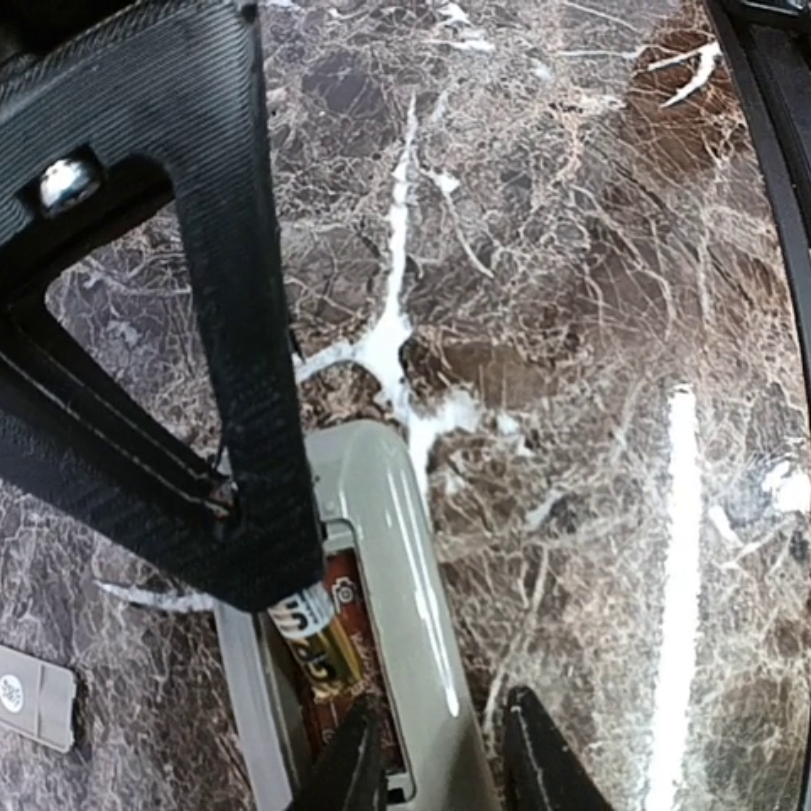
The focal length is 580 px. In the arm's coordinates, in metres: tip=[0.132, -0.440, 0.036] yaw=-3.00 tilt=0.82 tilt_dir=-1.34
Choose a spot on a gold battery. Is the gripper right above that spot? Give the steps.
Gold battery: at (304, 617)
Spot straight below the gripper: (449, 709)
Offset right in the image ≈ -0.022 m
Offset up in the image ≈ 0.017 m
Image right, in the arm's axes = (cos(yaw), sin(yaw)) = (cos(-3.00), sin(-3.00)) = (-0.990, -0.141)
Image up, in the arm's axes = (-sin(yaw), cos(yaw)) = (0.141, -0.990)
Move = offset right · image right + offset up · image up = -0.022 · (-0.990, -0.141) + 0.017 · (0.141, -0.990) = (0.024, -0.014) m
New position = tip + move = (0.132, -0.440) + (0.024, -0.014) = (0.156, -0.454) m
Distance to move = √(0.024² + (-0.014)²) = 0.028 m
Lined up (within 0.02 m)? 0.028 ≥ 0.02, so no
